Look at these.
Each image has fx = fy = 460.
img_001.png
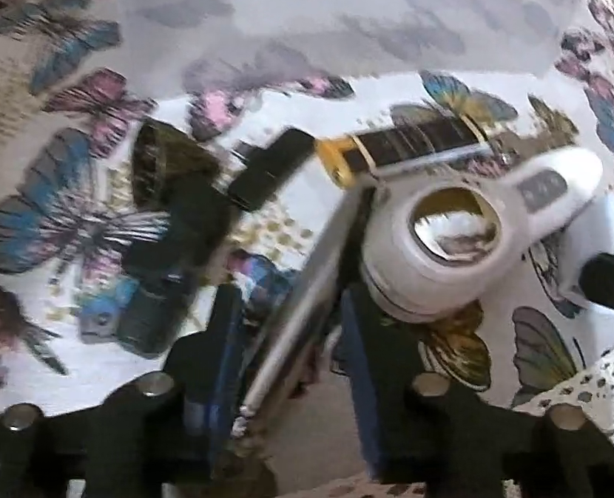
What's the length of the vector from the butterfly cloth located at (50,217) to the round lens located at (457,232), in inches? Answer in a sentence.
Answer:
The 3D distance between the butterfly cloth located at (50,217) and the round lens located at (457,232) comes to 5.5 inches.
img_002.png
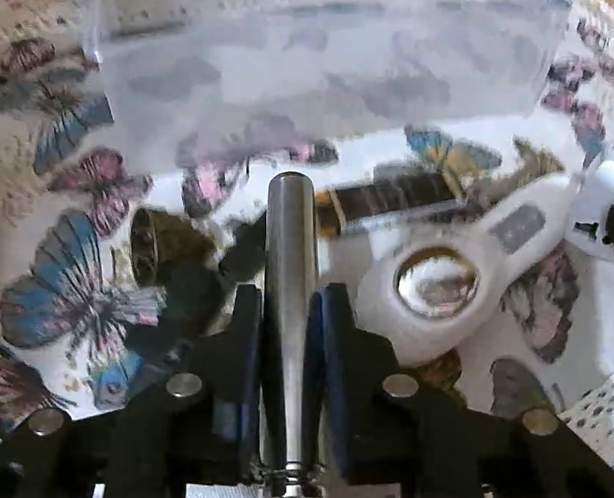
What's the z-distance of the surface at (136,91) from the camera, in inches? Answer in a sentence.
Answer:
The distance between the camera and the surface at (136,91) comes out to 6.6 inches.
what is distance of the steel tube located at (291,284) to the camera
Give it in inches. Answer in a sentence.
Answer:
The depth of the steel tube located at (291,284) is 4.8 inches.
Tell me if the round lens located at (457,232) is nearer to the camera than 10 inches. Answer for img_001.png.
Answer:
Yes
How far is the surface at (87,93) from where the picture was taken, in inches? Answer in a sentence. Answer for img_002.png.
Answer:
Measured from the camera, the surface at (87,93) is 9.6 inches away.
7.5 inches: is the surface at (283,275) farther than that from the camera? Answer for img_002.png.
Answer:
No
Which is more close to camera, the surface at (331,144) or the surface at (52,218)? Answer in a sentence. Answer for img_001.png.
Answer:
When the surface at (331,144) and the surface at (52,218) are compared by distance to the camera, the closer is the surface at (52,218).
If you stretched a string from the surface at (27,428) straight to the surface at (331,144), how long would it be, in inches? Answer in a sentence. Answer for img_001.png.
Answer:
The 3D distance between the surface at (27,428) and the surface at (331,144) comes to 5.8 inches.
